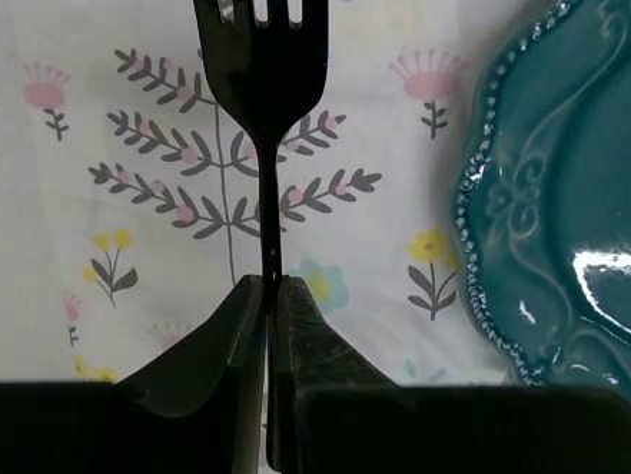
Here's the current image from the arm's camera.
Question: is the black fork at pixel (x=262, y=75) nearer to camera compared to the spot at pixel (x=429, y=125)
Answer: Yes

Question: I want to know how far the black fork at pixel (x=262, y=75) is from the spot at pixel (x=203, y=311). Report lengths in meters.
Answer: 0.142 m

Question: Determine whether the spot at pixel (x=510, y=175) is positioned at a distance of less than 0.07 m from the camera.
Answer: No

Question: Quick one: the spot at pixel (x=203, y=311) or the spot at pixel (x=306, y=374), which is farther out from the camera?
Answer: The spot at pixel (x=203, y=311)

Question: How far off is the spot at pixel (x=77, y=133) from whoever took this picture? Report lengths in meters.
Answer: 0.210 m

Question: Could you estimate how far the spot at pixel (x=96, y=249) is from the camera? Report lengths in meters.
Answer: 0.231 m

